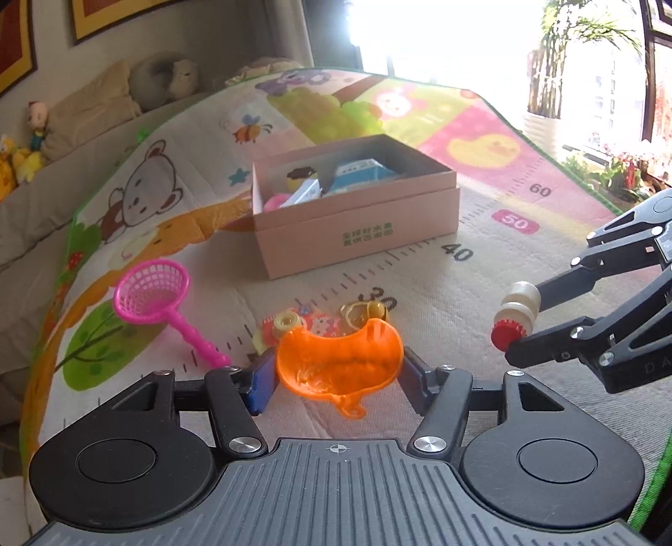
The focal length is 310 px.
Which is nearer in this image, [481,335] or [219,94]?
[481,335]

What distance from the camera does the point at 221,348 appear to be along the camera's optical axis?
0.233 meters

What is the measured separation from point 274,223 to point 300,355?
155mm

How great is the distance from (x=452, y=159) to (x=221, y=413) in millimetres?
499

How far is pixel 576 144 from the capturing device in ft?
4.863

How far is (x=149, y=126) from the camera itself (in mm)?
969

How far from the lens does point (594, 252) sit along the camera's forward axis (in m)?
0.148

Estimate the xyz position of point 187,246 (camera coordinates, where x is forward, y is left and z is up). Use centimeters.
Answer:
(37.1, 19.3, 4.0)

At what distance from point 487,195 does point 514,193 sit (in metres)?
0.041

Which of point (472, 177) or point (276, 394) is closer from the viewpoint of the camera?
point (276, 394)

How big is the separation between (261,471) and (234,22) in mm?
1614

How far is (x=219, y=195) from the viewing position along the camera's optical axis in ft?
1.804

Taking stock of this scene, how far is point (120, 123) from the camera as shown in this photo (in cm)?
90.5

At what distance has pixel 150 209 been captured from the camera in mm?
588

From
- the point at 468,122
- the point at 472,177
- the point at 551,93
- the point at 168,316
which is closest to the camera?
the point at 168,316

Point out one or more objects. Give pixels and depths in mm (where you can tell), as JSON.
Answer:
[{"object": "pink toy net", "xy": [157, 290]}, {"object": "orange plastic mould", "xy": [338, 362], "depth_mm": 133}, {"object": "pink cardboard box", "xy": [356, 229], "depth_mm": 283}]

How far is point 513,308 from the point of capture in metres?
0.156

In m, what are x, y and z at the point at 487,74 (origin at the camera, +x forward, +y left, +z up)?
(1.736, -1.083, 1.466)
